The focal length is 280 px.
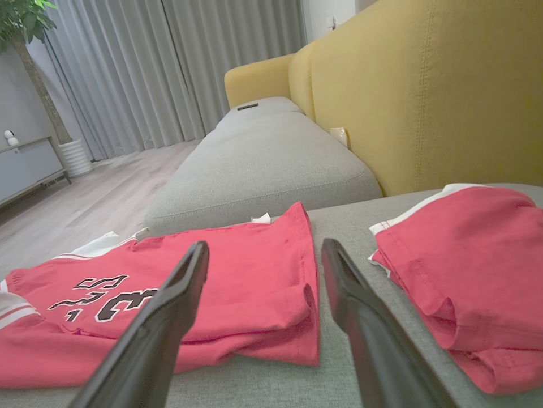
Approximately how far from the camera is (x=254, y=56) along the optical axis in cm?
346.5

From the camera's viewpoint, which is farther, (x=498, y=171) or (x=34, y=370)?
(x=498, y=171)

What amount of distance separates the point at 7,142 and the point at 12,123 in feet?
0.707

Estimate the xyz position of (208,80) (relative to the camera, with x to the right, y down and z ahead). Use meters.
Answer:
(-0.776, -1.526, 3.538)

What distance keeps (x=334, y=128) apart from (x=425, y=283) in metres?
0.890

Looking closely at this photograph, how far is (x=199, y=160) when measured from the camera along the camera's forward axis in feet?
2.845

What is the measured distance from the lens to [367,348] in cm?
6.6

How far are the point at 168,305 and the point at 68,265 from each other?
1.296ft

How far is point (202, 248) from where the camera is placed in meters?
0.101

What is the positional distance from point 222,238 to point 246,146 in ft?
1.890

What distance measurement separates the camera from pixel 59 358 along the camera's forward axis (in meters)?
0.209

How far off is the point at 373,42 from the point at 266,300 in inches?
24.65

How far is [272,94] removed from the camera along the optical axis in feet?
9.037

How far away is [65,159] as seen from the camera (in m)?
2.890

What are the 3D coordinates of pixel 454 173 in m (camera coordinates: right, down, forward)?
(0.338, -0.055, 0.526)

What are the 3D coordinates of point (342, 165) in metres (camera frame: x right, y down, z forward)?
(0.162, -0.088, 0.653)

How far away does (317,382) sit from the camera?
16.8 cm

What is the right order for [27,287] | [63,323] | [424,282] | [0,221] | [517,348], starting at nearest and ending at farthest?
[517,348] < [424,282] < [63,323] < [27,287] < [0,221]

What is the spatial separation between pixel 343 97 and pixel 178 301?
940 mm

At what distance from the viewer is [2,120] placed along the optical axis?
8.076ft

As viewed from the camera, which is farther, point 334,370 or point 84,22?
point 84,22

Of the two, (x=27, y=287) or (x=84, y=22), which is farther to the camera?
(x=84, y=22)

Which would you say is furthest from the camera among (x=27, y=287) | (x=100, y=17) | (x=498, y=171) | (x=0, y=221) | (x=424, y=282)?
(x=100, y=17)
